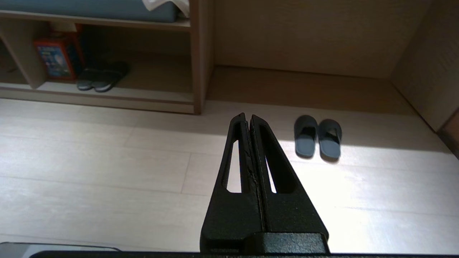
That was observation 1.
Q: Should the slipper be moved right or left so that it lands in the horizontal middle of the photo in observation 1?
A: Left.
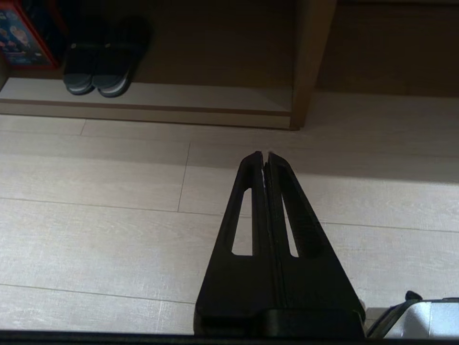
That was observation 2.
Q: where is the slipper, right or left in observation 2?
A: Left.
